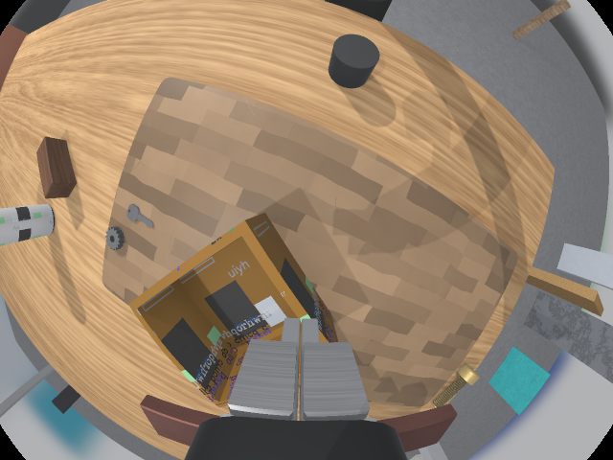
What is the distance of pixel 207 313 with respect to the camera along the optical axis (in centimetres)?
22.2

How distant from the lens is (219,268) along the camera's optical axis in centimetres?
21.5

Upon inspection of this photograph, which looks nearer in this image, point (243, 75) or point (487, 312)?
point (243, 75)

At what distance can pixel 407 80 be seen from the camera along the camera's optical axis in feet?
0.649

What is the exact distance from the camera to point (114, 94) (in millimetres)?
186

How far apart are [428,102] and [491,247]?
199mm

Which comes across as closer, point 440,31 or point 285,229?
point 285,229

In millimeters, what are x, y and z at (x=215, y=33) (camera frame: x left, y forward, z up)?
(110, 183, 237)

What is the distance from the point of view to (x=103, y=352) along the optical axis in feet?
0.778

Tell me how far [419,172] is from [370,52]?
13.1 cm

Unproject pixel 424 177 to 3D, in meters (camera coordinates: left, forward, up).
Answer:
(-0.126, 0.213, 0.056)

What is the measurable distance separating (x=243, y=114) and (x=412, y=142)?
0.176m

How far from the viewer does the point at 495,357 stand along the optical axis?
131.7cm

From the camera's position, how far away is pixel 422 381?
0.820ft

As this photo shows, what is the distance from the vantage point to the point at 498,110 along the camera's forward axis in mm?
202

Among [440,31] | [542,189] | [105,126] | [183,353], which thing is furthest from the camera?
[440,31]

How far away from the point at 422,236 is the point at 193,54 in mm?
336
